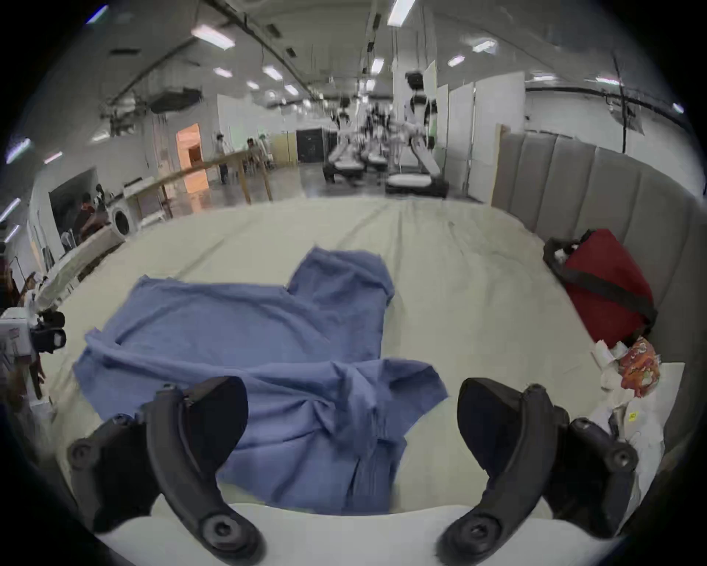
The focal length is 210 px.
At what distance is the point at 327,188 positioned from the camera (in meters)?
3.198

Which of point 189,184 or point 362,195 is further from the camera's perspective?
point 189,184

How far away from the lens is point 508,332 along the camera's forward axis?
0.238m

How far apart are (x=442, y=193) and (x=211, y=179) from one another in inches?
271.43

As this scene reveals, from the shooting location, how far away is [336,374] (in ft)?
0.573

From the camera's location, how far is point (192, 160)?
4690 mm

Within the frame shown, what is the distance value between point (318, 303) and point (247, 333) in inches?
4.09

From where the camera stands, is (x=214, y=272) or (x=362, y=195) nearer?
(x=214, y=272)

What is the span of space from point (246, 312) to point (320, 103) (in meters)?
7.702

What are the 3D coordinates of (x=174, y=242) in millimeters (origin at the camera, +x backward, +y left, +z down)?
(-558, 640, -146)

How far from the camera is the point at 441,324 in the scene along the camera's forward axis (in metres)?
0.262

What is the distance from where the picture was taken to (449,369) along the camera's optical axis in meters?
0.208

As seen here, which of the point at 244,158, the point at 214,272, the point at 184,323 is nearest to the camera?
the point at 184,323

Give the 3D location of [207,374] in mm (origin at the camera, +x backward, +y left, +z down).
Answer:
(-189, 170, 106)

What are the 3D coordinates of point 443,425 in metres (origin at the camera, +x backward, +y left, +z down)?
(-0.159, -0.087, 0.137)

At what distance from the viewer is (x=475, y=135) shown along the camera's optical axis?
6.711 feet

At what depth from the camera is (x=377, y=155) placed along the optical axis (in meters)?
4.264

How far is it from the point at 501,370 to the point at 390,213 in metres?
0.541

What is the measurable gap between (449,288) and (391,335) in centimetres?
14.1

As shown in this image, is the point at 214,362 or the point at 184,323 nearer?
the point at 214,362

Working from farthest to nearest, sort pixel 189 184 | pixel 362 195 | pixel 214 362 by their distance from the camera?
pixel 189 184
pixel 362 195
pixel 214 362

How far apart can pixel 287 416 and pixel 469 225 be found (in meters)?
0.625

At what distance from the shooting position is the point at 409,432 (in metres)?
0.158
